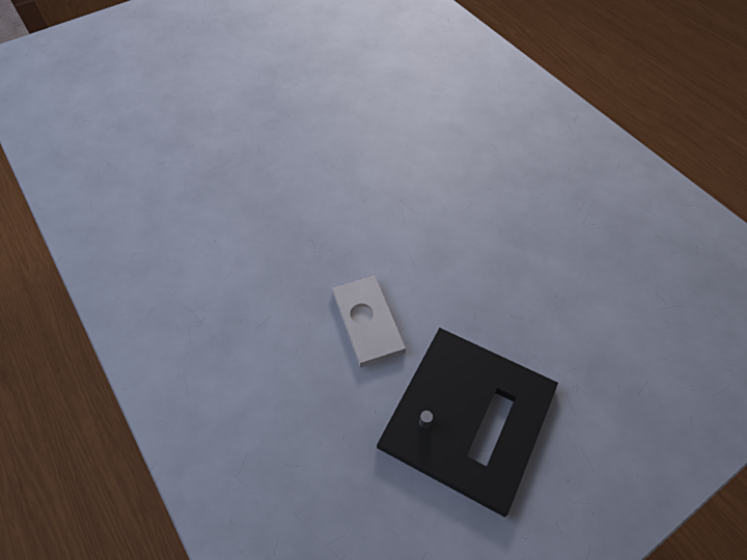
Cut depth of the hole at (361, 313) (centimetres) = 0.7
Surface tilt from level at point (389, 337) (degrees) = 0
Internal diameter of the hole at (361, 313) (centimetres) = 2.6
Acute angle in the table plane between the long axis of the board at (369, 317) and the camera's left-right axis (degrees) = 71
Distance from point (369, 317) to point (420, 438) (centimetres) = 14.5
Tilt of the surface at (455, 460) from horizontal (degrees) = 0
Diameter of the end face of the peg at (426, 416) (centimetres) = 1.1
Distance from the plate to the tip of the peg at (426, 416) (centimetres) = 1.8
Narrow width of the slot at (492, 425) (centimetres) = 2.1
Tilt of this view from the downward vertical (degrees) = 33
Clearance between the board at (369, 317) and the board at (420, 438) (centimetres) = 2.1
